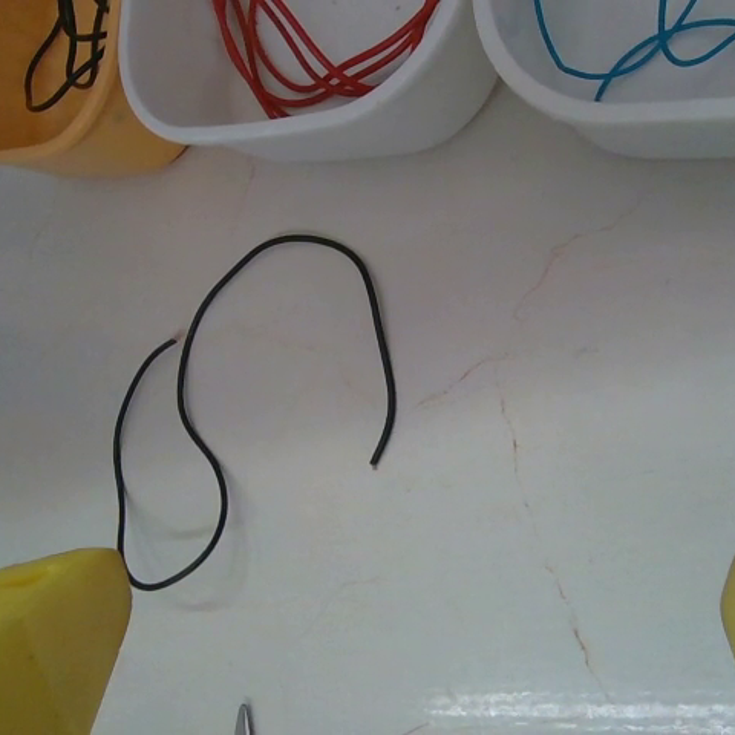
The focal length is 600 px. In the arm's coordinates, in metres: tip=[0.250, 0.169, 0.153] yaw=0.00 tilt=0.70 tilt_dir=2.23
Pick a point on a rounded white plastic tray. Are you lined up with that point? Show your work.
Rounded white plastic tray: pixel (187, 92)
Going straight down, the gripper lands at: (601, 484)
Gap right in the picture ≈ -0.175 m
Gap up in the picture ≈ 0.170 m
Picture right, in the arm's axes = (cos(yaw), sin(yaw)) = (cos(0.00), sin(0.00)) = (1.000, 0.000)
Picture up, in the arm's axes = (-sin(yaw), cos(yaw)) = (0.000, 1.000)
Move = gap right × picture right + gap up × picture up = -0.175 × (1.000, 0.000) + 0.170 × (0.000, 1.000) = (-0.175, 0.170) m
New position = tip + move = (0.250, 0.169) + (-0.175, 0.170) = (0.075, 0.339) m
Distance to move = √((-0.175)² + 0.170²) = 0.244 m
Lined up (within 0.02 m)? 0.244 ≥ 0.02, so no
